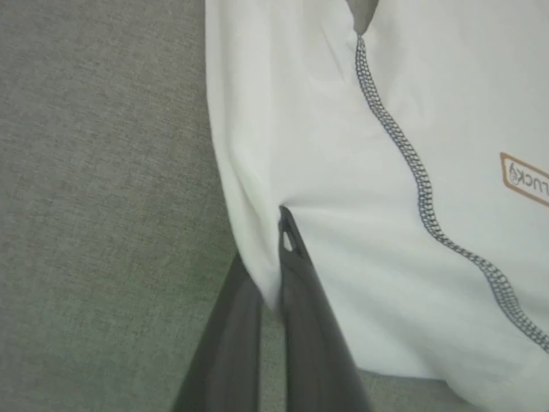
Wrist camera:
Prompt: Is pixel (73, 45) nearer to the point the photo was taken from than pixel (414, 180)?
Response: Yep.

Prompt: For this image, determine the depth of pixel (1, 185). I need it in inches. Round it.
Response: 5 inches.

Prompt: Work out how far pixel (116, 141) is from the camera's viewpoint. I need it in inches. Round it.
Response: 6 inches.

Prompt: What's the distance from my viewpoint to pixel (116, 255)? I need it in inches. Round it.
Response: 5 inches.

